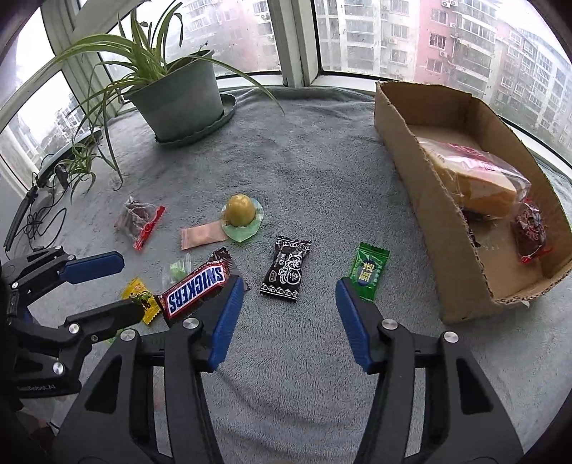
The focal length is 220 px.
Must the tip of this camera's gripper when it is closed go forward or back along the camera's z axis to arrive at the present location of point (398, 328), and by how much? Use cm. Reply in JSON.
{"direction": "back", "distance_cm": 6.0}

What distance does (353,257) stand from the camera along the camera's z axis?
0.17 metres

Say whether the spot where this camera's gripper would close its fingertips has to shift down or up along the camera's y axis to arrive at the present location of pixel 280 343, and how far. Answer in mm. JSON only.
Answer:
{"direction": "down", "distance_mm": 45}

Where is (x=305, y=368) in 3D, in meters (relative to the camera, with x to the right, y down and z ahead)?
(0.013, 0.097, 0.126)

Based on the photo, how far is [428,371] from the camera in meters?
0.06

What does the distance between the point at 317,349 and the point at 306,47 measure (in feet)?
1.27

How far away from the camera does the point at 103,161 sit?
0.35m

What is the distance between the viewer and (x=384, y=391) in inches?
1.76

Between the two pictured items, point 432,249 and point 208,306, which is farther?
point 432,249

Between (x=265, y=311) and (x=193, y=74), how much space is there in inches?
11.47

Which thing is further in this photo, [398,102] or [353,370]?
[398,102]

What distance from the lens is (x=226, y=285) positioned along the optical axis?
0.338 feet

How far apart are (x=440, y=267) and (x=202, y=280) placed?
17.7 cm

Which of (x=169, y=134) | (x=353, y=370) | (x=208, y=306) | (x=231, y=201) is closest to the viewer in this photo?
(x=208, y=306)

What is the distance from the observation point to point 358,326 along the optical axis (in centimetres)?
7.7

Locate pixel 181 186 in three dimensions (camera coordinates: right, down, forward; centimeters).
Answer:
(-12.8, -4.7, 24.2)

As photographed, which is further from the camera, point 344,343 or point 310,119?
point 310,119

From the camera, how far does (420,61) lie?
231mm

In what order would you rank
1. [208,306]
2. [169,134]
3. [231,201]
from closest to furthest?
[208,306], [231,201], [169,134]

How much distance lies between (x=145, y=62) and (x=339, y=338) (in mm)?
384

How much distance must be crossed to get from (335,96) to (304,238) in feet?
0.82

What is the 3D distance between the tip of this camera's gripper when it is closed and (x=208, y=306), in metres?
0.06

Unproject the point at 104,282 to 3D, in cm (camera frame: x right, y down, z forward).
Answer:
(-21.3, 6.6, 18.6)

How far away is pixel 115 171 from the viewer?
0.31 m

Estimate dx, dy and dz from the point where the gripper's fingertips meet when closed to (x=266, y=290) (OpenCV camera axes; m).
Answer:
(-0.016, 0.011, 0.028)

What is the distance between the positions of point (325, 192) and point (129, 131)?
51.1 centimetres

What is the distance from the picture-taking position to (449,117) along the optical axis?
22.0cm
